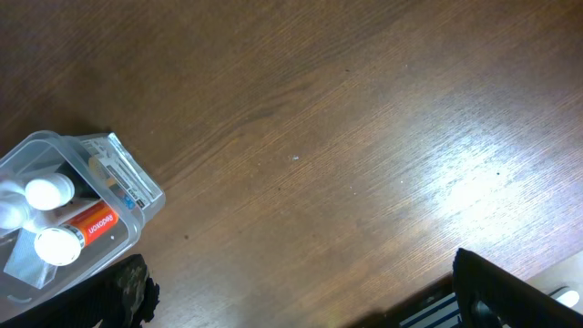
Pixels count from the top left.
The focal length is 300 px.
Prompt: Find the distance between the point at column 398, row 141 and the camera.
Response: Around 35.3 centimetres

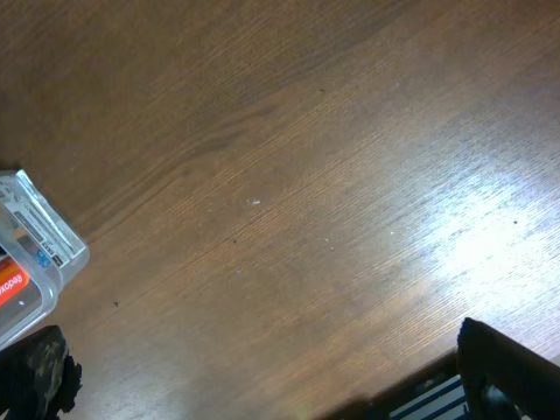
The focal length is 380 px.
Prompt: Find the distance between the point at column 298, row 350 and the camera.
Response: Around 40.2 centimetres

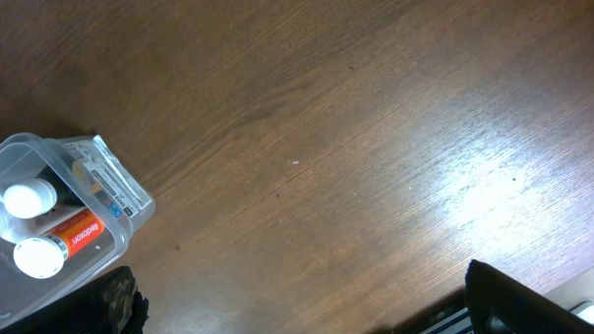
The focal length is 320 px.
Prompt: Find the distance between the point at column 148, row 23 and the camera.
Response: Around 32.4 centimetres

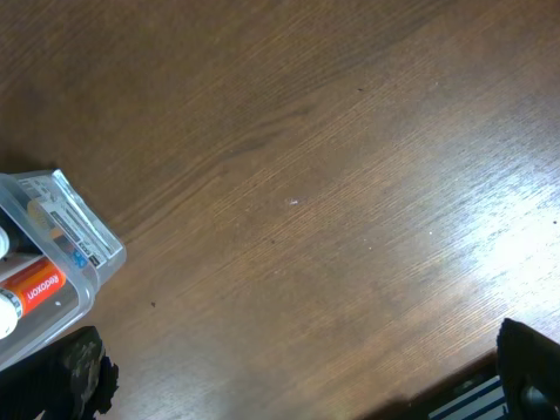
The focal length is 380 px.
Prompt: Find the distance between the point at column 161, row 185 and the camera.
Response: Around 36.0 centimetres

